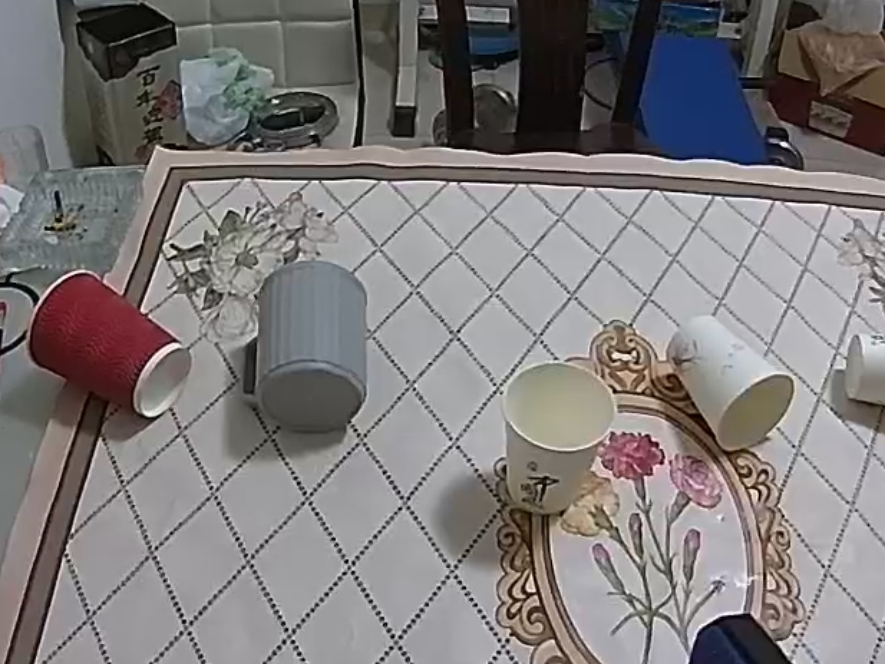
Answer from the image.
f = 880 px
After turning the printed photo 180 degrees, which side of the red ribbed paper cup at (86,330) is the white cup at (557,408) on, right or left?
Left.
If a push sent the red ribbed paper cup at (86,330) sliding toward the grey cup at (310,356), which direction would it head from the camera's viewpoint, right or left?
Right.
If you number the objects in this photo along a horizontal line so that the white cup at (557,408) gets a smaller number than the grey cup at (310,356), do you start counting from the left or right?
Right.
